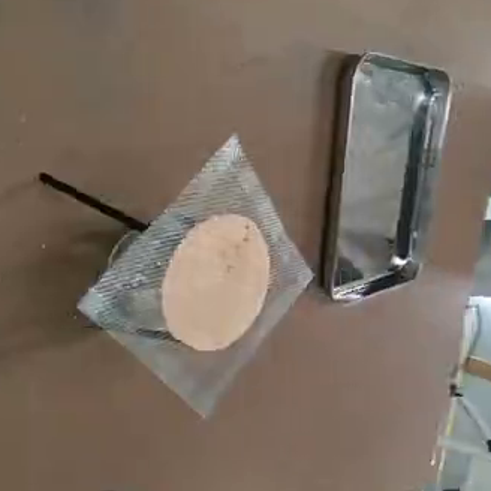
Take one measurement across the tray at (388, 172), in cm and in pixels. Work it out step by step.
Real size ≈ 26.8 cm
Opposite edges: (361, 298), (401, 60)
Size in pixels = √((401 − 361)² + (298 − 60)²) = 241 px
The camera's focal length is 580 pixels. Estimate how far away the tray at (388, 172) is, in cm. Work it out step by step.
Distance = focal length × real size / size in pixels = 580 × 26.8 / 241 = 64.5 cm
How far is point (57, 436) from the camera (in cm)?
43.1
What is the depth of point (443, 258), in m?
0.870
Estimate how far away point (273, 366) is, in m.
0.615
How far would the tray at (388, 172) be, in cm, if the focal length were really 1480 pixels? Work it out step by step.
Distance = focal length × real size / size in pixels = 1480 × 26.8 / 241 = 164.6 cm
